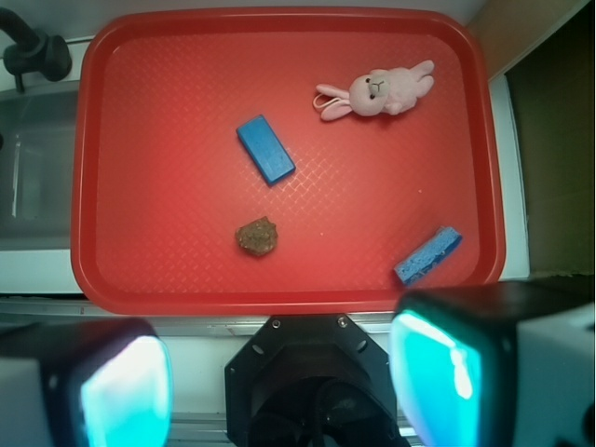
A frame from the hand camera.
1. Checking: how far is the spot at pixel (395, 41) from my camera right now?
12 inches
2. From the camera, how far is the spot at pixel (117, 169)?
12 inches
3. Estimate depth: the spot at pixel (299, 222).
12 inches
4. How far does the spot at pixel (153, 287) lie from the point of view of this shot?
11 inches
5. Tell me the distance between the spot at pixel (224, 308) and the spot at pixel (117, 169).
7 inches
